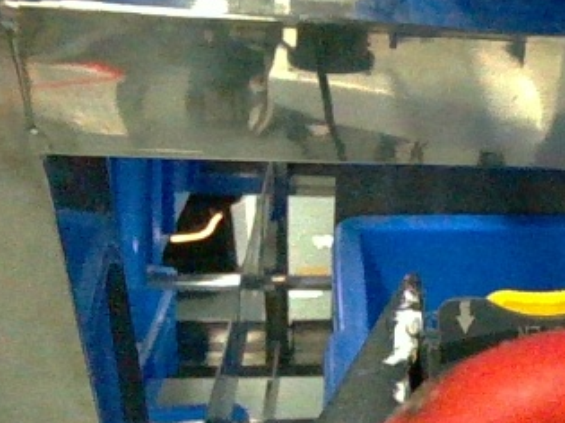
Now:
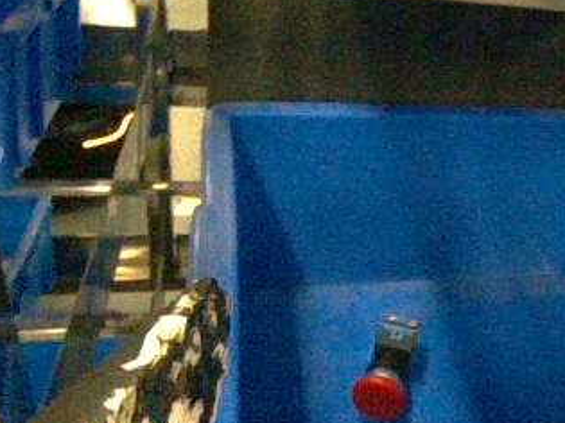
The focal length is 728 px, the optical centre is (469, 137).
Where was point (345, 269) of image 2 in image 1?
hidden
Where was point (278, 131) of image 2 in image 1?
[408, 245]
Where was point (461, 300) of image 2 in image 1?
out of view
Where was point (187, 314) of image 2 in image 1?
on the gripper
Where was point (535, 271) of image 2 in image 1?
out of view
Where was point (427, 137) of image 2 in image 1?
[560, 248]
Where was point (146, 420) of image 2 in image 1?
on the gripper
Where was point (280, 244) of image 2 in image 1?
hidden
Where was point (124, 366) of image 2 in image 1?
on the gripper
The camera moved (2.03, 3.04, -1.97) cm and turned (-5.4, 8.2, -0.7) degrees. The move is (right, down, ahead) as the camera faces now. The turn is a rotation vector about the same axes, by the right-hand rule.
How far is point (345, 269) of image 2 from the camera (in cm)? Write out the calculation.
Same point in image 1: hidden, so can't triangulate
Depth ≈ 59.6 cm
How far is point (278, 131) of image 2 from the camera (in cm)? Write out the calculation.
Same point in image 1: (408, 245)
Lens distortion: small
With the camera's turn undone = (408, 245) rotated by (5.4, -8.2, 0.7) degrees = (301, 176)
Shift in y = 176 - 131 = 45 px
Pixels from centre = 176 - 137 = 39 px
Depth = (focal length × move down - pixels from centre × move ahead) / shift = (728 × 3.04 - 39 × (-1.97)) / 45 = (2213.12 - (-76.83)) / 45 = 2289.95 / 45 = 50.9 cm
